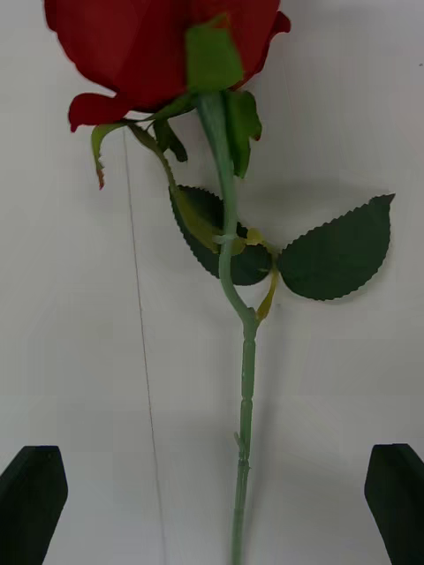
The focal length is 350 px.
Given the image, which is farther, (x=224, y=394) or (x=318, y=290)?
(x=224, y=394)

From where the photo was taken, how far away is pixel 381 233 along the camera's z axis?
13.0cm

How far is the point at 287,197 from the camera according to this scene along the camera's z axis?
0.481 feet

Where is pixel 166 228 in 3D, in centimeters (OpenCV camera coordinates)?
(-2.0, -2.7, 16.8)

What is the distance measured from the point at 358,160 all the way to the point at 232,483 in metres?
0.17

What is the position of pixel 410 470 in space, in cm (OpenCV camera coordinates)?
(4.9, 4.6, 8.4)

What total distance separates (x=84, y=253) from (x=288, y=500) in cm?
16.8

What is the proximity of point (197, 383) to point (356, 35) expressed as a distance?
0.541 ft

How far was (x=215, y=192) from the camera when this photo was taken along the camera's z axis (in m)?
0.16

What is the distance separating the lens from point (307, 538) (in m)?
0.18

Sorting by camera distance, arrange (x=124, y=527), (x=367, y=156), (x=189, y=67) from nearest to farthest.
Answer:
1. (x=189, y=67)
2. (x=367, y=156)
3. (x=124, y=527)

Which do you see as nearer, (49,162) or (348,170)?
(348,170)

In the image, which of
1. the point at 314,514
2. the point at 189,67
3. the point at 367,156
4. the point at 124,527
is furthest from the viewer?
the point at 124,527

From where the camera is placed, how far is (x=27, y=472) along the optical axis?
88 millimetres

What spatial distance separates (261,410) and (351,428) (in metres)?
0.04

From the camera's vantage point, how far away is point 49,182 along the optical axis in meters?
0.18

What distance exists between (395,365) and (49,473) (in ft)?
0.45

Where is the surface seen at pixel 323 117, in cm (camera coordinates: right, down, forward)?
(4.6, -6.6, 13.6)

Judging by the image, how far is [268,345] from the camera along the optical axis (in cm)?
16.3

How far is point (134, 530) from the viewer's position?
0.22 m

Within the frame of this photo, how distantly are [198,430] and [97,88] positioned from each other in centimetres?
18.0

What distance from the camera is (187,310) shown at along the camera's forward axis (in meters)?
0.17

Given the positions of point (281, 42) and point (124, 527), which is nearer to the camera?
point (281, 42)
